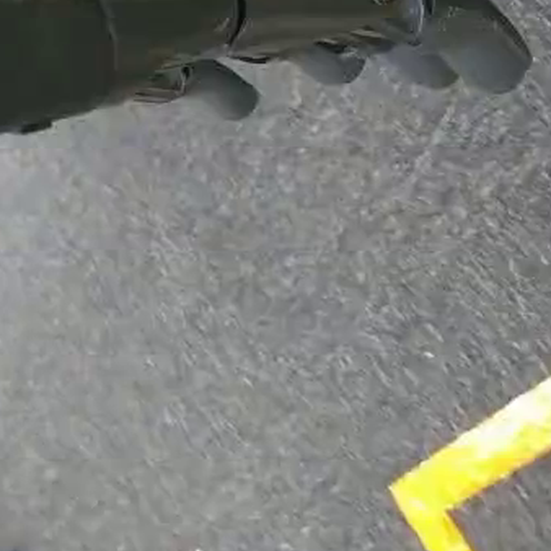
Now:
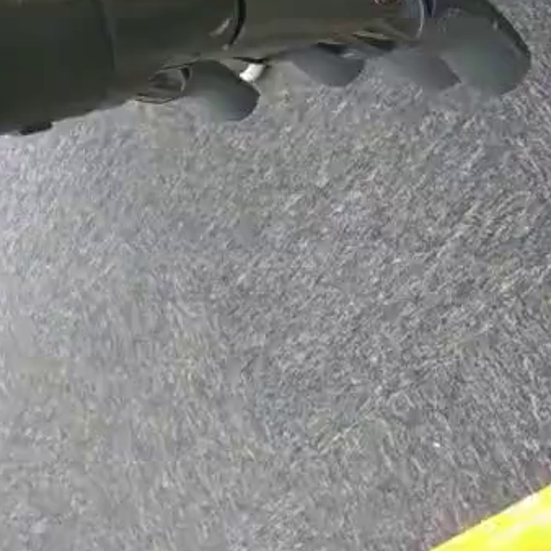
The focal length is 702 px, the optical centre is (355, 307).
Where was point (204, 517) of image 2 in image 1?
[209, 448]
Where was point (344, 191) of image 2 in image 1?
[318, 109]
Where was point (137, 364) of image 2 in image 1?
[130, 305]
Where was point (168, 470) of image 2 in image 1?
[169, 406]
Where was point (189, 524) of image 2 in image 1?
[195, 456]
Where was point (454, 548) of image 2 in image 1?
[452, 453]
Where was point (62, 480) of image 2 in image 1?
[67, 426]
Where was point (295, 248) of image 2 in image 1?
[275, 173]
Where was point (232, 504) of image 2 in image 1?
[234, 433]
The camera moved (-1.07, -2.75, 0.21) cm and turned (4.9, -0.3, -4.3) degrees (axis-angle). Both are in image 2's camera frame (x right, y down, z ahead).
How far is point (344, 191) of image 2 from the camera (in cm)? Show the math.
Same point in image 1: (318, 109)
Lens distortion: small
Corrected for the turn = (318, 109) rotated by (-4.9, 0.3, 4.3) degrees = (335, 170)
Shift in y = 170 - 191 = -21 px
Pixels from centre = 170 - 307 = -137 px
Depth = (focal length * move down - pixels from centre * move ahead) / shift = (702 * (-2.75) - (-137) * 0.21) / (-21) = (-1930.5 - (-28.77)) / (-21) = -1901.73 / (-21) = 90.6 cm
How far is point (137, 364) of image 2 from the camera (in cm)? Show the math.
Same point in image 1: (130, 305)
Lens distortion: small
Corrected for the turn = (130, 305) rotated by (-4.9, 0.3, 4.3) degrees = (132, 348)
Shift in y = 348 - 364 = -16 px
Pixels from centre = 348 - 307 = 41 px
Depth = (focal length * move down - pixels from centre * move ahead) / shift = (702 * (-2.75) - 41 * 0.21) / (-16) = (-1930.5 - 8.61) / (-16) = -1939.11 / (-16) = 121.2 cm
